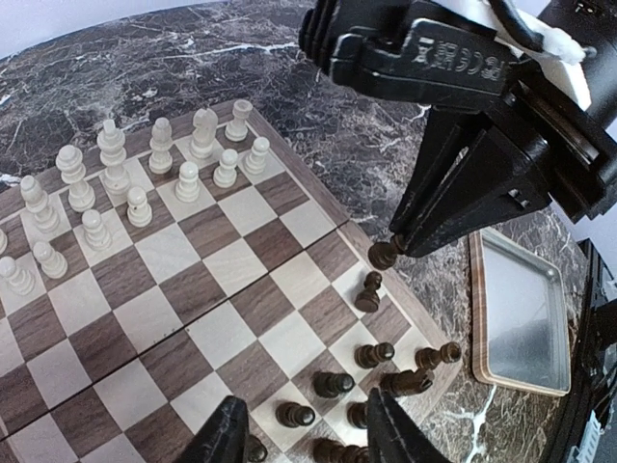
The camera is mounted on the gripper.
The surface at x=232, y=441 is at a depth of 0.071 m.
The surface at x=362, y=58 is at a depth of 0.062 m.
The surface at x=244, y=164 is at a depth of 0.233 m.
